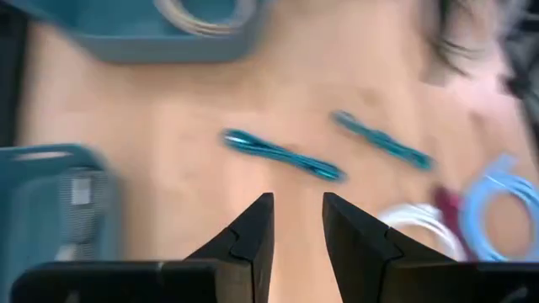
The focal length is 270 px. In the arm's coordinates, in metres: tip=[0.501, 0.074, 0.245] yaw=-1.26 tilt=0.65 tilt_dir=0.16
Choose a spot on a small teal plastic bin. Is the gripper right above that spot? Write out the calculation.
Small teal plastic bin: at (120, 29)
Spot straight below the gripper: (258, 226)
Gap right in the image ≈ -0.197 m
Gap up in the image ≈ 0.266 m
Image right, in the arm's axes = (cos(yaw), sin(yaw)) = (cos(-1.26), sin(-1.26)) = (0.306, -0.952)
Image up, in the arm's axes = (-sin(yaw), cos(yaw)) = (0.952, 0.306)
Move = gap right × image right + gap up × image up = -0.197 × (0.306, -0.952) + 0.266 × (0.952, 0.306) = (0.193, 0.269) m
New position = tip + move = (0.501, 0.074) + (0.193, 0.269) = (0.694, 0.343) m
Distance to move = √(0.193² + 0.269²) = 0.331 m
Lined up (within 0.02 m)? 0.331 ≥ 0.02, so no
